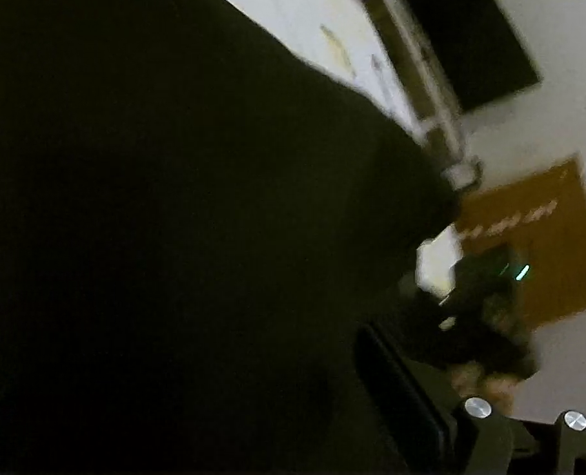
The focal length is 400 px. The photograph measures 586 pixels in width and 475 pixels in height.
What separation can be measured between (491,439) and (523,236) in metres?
1.746

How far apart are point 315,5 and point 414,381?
0.537 m

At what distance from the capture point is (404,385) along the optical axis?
8.7cm

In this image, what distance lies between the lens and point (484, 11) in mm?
1682

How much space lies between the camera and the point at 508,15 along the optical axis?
5.793ft

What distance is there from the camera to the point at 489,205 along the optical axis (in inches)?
62.61

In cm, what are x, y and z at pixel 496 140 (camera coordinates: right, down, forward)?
(112.5, -49.0, 189.4)

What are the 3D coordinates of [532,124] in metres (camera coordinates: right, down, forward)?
(1.328, -0.565, 1.788)

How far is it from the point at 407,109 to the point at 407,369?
89.7 centimetres

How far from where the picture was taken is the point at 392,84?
82.2cm

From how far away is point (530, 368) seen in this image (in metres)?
0.307

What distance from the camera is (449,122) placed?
1750mm

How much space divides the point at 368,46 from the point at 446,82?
4.314 ft

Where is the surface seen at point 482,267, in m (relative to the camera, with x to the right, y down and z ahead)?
(0.184, 0.030, 0.350)

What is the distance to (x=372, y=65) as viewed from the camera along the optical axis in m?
0.676

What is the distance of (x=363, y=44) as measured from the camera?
2.281ft

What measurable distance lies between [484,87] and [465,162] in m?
0.400
